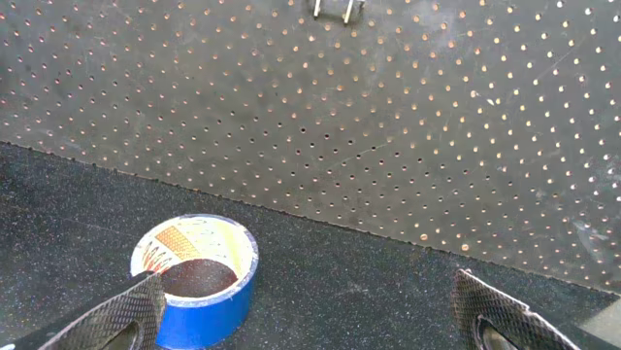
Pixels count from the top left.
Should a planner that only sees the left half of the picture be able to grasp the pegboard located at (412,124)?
no
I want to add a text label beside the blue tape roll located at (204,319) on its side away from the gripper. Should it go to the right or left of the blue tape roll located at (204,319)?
left
